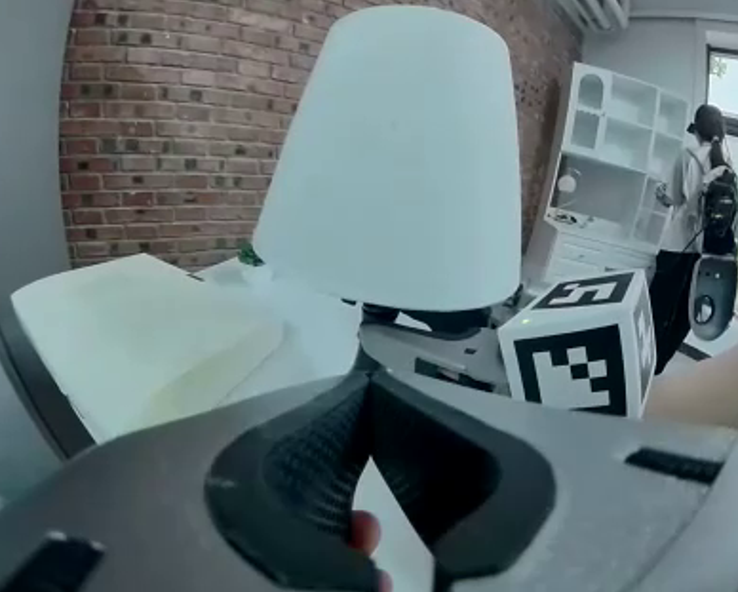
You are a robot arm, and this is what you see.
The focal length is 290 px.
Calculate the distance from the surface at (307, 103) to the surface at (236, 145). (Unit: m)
About 0.924m.
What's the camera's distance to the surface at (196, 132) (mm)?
768mm or so.
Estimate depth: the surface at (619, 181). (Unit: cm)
Looks like 167.6cm.
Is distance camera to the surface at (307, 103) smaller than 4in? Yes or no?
No.
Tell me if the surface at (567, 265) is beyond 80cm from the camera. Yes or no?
Yes.
